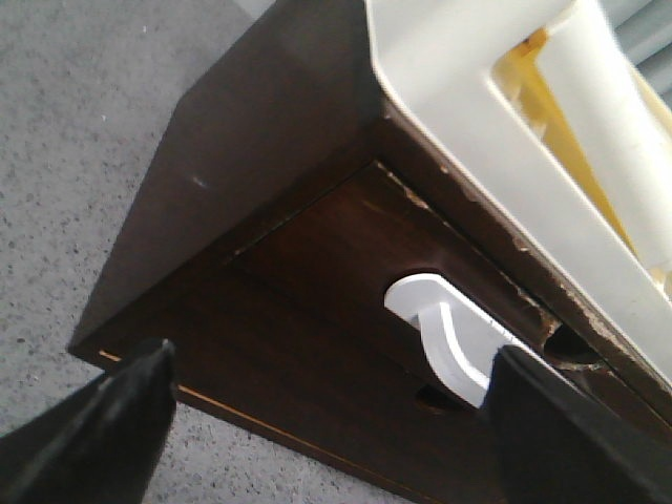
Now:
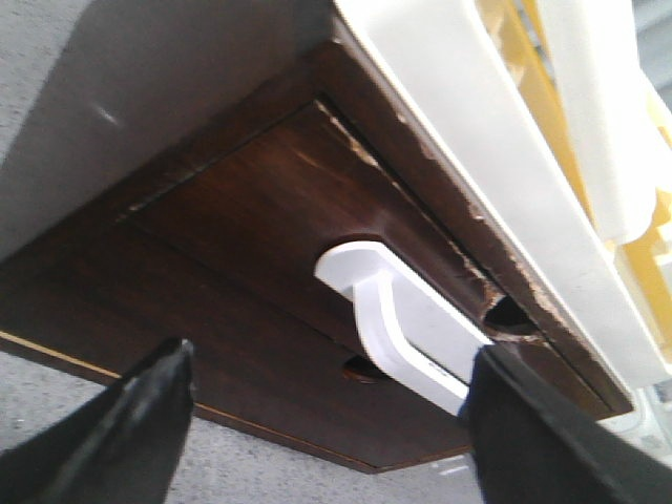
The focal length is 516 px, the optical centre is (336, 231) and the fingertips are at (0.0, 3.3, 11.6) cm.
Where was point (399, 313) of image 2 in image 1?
[461, 338]
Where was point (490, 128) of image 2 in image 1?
[523, 173]
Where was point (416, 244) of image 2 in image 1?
[470, 275]
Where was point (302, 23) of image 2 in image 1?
[359, 106]
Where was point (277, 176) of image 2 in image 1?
[348, 221]
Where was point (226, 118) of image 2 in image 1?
[307, 178]
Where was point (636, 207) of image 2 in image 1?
out of view
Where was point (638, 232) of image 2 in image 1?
out of view
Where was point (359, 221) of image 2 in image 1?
[418, 256]
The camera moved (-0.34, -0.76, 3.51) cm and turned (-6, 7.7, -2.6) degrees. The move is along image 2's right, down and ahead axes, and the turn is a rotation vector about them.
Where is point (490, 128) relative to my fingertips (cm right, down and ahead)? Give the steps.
Match in image 1: (523, 173)
Lens distortion: small
Corrected for the turn = (523, 173) rotated by (6, -7.7, 2.6) degrees = (454, 128)
Parallax in x = 454 − 490 = -36 px
Pixels from centre = 454 − 336 = 118 px
Depth = (focal length × move right − pixels from centre × move ahead) ÷ parallax = (516 × (-0.34) − 118 × 3.51) ÷ (-36) = (-175.44 − 414.18) ÷ (-36) = -589.62 ÷ (-36) = 16.4 cm
Right of the camera = (x − centre x) × depth ÷ focal length = (490 − 336) × 16.4 ÷ 516 = 4.9 cm
Down from the camera = (y − centre y) × depth ÷ focal length = (128 − 231) × 16.4 ÷ 516 = -3.3 cm
Offset = (right, down, depth) − fingertips = (4.9, -3.3, 16.4) − (0.0, 3.3, 11.6) = (4.9, -6.6, 4.8) cm
Between the fingers? no
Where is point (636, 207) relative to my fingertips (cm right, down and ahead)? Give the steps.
Match in image 1: out of view, so can't triangulate
Depth ≈ 19.4 cm
Right of the camera ≈ 11.1 cm
Down from the camera ≈ -0.9 cm
Offset = (right, down, depth) − fingertips = (11.1, -0.9, 19.4) − (0.0, 3.3, 11.6) = (11.1, -4.2, 7.8) cm
Between the fingers? no
